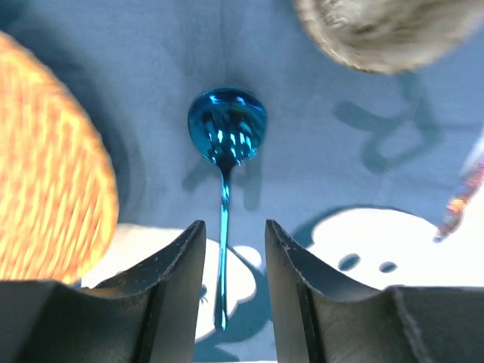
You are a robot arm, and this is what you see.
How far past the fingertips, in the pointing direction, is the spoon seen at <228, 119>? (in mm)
38 mm in the pointing direction.

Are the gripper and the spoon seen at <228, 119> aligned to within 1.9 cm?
no

